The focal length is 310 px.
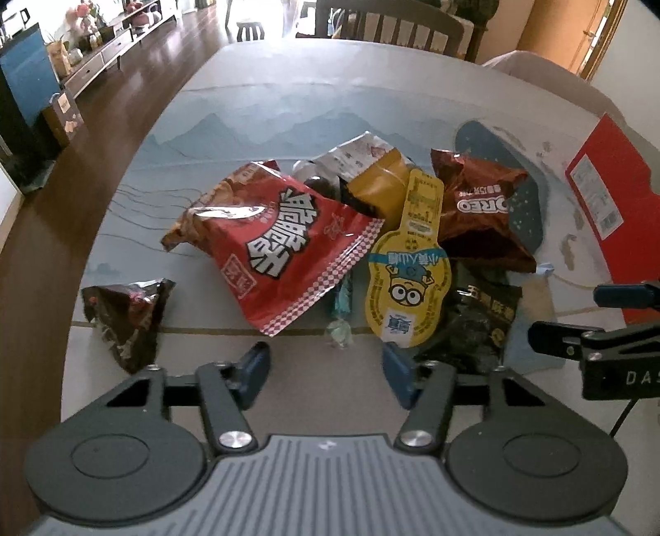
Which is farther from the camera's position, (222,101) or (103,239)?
(222,101)

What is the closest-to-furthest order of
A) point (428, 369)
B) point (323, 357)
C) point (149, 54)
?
point (428, 369) < point (323, 357) < point (149, 54)

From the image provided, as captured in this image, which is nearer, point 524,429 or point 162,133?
point 524,429

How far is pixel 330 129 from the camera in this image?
27.0 centimetres

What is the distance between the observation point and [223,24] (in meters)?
2.474

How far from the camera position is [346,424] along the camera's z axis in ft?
0.505

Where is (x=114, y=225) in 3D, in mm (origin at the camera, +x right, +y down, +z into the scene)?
(-170, -39, 202)

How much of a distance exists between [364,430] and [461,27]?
3.222ft

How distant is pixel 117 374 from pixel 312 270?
138 millimetres

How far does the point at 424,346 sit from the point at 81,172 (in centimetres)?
187.2

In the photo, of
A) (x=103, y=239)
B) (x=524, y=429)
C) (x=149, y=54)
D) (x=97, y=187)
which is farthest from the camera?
(x=149, y=54)

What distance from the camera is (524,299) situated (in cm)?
19.8

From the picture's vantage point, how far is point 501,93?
14.77 inches

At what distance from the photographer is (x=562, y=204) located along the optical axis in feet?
0.855

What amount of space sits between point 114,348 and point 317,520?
0.514 ft

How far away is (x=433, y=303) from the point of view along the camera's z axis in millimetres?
174

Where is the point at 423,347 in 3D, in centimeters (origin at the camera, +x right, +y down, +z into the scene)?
(5.4, 4.1, 16.4)

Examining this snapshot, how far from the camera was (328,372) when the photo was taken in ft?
0.549

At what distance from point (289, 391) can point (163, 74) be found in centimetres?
264.2

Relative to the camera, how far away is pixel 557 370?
0.569ft

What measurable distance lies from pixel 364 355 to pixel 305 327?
0.125 ft

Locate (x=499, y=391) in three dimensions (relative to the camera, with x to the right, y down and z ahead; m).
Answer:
(0.049, 0.033, 0.074)
